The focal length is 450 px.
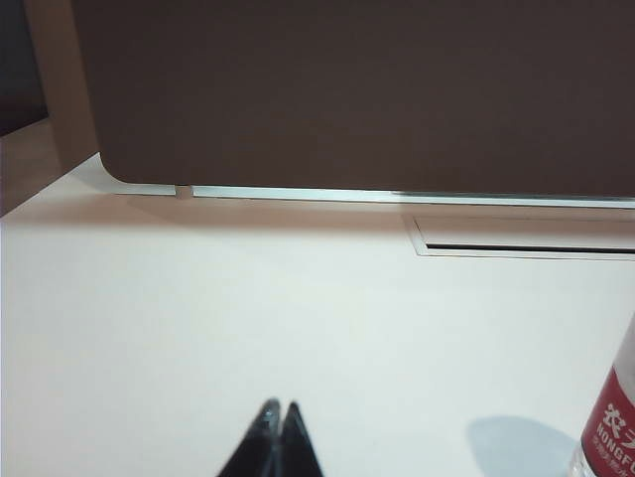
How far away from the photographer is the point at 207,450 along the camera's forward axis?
275mm

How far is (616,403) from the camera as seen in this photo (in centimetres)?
21.0

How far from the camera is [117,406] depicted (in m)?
0.303

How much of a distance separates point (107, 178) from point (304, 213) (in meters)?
0.328

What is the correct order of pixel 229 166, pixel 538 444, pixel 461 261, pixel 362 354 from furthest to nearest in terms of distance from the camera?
pixel 229 166, pixel 461 261, pixel 362 354, pixel 538 444

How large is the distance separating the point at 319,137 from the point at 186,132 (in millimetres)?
170

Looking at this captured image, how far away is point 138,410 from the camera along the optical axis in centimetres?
30.1

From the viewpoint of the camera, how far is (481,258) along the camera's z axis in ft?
1.655

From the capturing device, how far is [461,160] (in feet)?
1.951

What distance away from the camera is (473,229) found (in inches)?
22.66

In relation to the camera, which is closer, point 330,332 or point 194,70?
point 330,332

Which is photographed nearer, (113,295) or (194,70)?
(113,295)

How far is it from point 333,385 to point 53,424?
184 mm

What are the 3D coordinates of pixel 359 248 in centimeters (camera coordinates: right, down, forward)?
(3.9, 1.1, 51.9)

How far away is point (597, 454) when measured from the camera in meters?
0.222

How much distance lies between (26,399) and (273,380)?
16.7 centimetres

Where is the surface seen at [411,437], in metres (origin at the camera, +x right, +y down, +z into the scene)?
(0.054, 0.126, 0.288)

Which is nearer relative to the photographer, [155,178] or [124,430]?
[124,430]

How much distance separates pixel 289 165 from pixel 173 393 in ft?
1.160

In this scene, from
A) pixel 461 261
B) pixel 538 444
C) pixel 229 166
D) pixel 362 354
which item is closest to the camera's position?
pixel 538 444

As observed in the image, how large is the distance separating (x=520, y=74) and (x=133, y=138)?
482 millimetres

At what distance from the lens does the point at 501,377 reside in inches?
13.33

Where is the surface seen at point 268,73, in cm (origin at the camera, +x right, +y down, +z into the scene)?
(-6.8, -19.7, 53.3)
